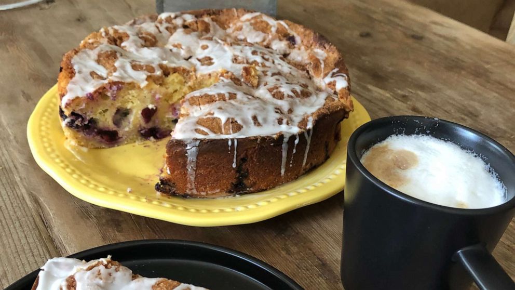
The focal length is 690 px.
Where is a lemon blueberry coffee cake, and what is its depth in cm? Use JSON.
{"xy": [209, 98], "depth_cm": 53.5}
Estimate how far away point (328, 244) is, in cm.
45.8
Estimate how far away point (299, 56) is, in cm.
60.9
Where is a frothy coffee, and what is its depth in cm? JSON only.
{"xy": [434, 172], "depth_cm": 37.5}
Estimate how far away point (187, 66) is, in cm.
59.4
